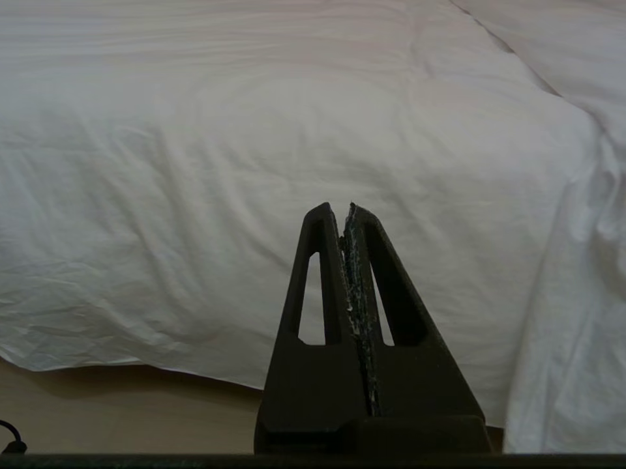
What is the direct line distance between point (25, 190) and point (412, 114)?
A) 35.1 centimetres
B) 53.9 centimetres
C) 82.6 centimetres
B) 53.9 centimetres
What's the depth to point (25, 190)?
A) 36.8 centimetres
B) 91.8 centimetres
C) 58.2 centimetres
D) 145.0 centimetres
C) 58.2 centimetres
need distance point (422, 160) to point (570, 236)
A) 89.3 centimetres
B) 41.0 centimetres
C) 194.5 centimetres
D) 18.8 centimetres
D) 18.8 centimetres
